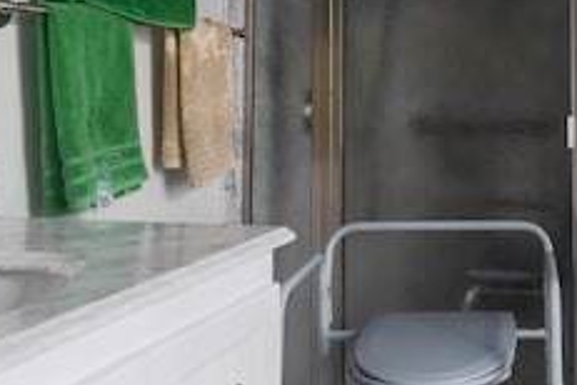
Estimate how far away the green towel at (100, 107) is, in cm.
155.4
